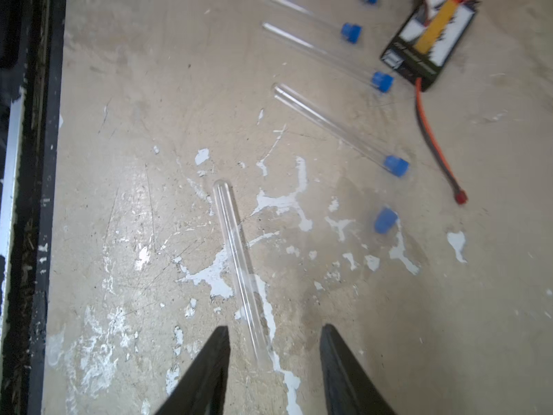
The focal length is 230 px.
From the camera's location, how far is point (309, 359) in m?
0.200

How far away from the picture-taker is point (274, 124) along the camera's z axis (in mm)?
243

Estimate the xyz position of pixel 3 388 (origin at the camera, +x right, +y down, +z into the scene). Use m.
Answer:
(-0.202, 0.125, 0.170)

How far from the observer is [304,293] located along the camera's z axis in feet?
0.694

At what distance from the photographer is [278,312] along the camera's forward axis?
20.5cm

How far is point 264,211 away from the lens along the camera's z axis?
222mm

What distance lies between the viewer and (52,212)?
0.648ft

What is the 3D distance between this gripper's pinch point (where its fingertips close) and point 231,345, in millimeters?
120

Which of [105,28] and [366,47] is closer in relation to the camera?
[105,28]

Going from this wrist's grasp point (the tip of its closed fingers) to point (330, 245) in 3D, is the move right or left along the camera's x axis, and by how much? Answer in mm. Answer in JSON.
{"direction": "right", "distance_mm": 52}

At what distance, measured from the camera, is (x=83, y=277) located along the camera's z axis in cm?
19.0

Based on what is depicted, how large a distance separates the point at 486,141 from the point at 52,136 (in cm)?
46.1

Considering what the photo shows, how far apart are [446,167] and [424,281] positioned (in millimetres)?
116

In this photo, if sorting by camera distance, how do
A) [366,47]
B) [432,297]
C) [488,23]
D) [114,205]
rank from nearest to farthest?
[114,205] → [432,297] → [366,47] → [488,23]

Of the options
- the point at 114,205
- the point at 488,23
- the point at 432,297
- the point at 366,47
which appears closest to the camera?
the point at 114,205

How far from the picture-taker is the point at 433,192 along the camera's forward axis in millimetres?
253

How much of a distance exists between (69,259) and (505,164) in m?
0.457

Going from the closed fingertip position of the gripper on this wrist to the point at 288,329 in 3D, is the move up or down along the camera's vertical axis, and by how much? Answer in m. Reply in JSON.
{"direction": "down", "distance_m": 0.049}

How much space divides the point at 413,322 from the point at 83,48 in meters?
0.409

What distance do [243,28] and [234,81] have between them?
0.220 feet

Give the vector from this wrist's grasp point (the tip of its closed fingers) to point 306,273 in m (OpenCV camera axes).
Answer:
(0.028, 0.006, 0.120)

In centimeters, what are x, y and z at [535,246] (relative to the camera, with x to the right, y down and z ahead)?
(28.4, 3.9, 25.7)

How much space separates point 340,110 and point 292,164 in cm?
8.3

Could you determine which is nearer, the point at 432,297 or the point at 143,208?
the point at 143,208

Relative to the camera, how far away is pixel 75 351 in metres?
0.178

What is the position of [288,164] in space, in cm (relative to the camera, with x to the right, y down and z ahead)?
(1.2, -4.1, 23.6)

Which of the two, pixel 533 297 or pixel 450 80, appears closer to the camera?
pixel 533 297
